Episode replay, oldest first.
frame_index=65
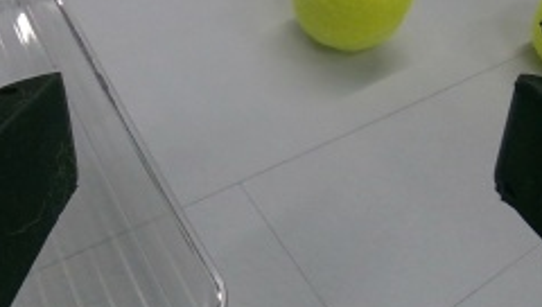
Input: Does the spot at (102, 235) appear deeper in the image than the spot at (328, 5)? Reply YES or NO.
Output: NO
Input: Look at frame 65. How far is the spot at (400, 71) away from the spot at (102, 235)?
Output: 187 millimeters
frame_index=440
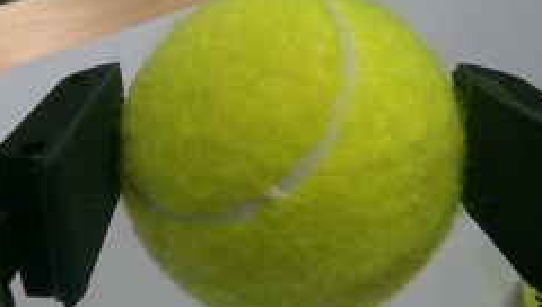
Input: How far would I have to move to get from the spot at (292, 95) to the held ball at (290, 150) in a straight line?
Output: 9 millimeters
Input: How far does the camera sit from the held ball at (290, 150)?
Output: 79 millimeters
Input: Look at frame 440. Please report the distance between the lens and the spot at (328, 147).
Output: 78 millimeters
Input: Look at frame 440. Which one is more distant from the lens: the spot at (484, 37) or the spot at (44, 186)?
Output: The spot at (484, 37)
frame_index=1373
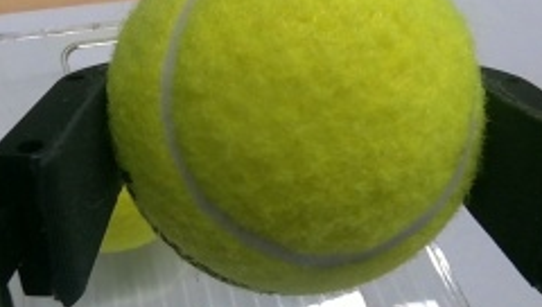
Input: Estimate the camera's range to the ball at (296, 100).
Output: 73 millimeters
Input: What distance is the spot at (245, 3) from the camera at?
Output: 74 millimeters
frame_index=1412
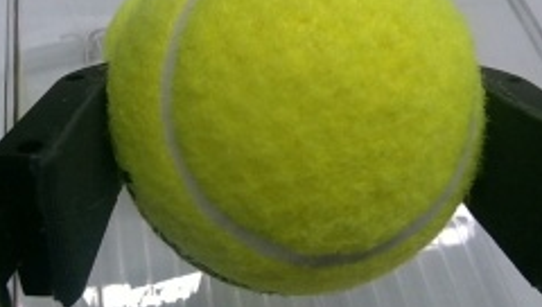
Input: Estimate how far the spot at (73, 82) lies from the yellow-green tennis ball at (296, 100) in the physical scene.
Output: 49 millimeters
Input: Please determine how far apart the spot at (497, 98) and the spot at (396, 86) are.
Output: 31 millimeters
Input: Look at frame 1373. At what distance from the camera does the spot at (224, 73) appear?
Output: 74 millimeters
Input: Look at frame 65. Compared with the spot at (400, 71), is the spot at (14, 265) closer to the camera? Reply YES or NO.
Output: YES
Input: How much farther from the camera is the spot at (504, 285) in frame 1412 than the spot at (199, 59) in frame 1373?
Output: 118 millimeters
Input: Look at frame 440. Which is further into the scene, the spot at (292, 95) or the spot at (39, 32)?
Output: The spot at (39, 32)
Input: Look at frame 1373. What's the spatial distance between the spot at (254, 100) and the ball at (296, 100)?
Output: 6 millimeters
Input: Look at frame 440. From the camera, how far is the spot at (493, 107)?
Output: 95 millimeters
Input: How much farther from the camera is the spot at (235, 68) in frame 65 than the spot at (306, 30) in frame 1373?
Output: 197 millimeters
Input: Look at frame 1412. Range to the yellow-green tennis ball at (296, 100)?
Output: 73 millimeters
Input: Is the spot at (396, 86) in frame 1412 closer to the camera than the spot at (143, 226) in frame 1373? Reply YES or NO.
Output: YES
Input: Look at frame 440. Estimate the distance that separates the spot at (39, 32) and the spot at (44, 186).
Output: 353 millimeters
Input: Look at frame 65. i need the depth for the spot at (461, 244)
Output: 218 millimeters
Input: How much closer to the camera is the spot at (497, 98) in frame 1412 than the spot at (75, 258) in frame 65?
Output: 94 millimeters
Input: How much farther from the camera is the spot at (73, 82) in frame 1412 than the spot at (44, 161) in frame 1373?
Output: 23 millimeters
